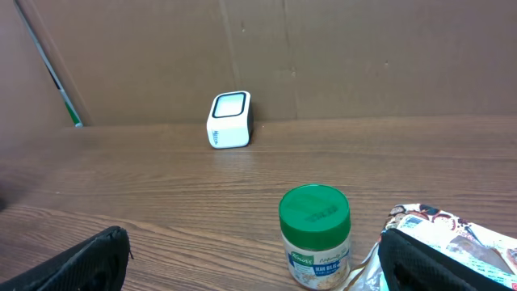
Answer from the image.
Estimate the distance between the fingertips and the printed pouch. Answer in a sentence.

From the end effector fingertips to the printed pouch it is 247 mm.

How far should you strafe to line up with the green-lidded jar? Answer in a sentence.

Centering the tool tip on the green-lidded jar calls for a sideways translation of 50 mm right.

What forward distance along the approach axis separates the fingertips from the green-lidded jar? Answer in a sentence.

Depth-wise, along the approach, the green-lidded jar lies in front of the fingers by 98 mm.

